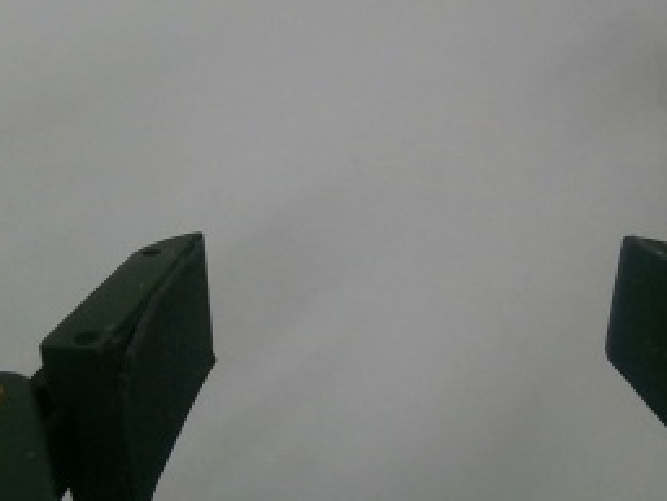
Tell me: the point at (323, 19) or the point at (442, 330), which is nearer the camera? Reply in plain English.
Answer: Depth-wise, of the point at (323, 19) and the point at (442, 330), the nearer is the point at (442, 330).
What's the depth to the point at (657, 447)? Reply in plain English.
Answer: The camera sees the point at (657, 447) at a depth of 20.4 centimeters.
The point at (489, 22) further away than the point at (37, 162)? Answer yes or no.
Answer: Yes
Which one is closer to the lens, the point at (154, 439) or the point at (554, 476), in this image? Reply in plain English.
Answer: Checking the point at (154, 439) against the point at (554, 476), the one with less depth is the point at (154, 439).
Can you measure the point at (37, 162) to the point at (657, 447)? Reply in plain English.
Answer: Measured in 3D, the distance from the point at (37, 162) to the point at (657, 447) is 24.5 centimeters.
